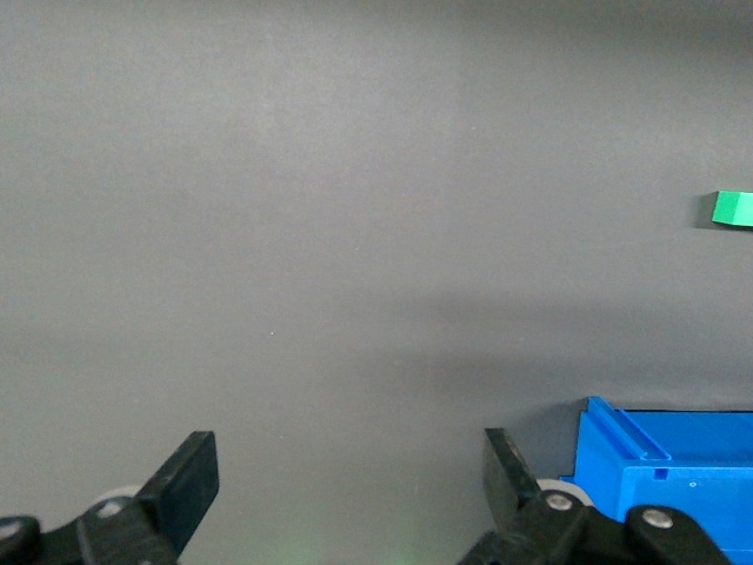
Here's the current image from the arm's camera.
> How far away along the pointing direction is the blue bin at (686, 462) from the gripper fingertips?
27.2 cm
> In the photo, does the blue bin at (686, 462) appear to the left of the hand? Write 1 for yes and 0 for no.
0
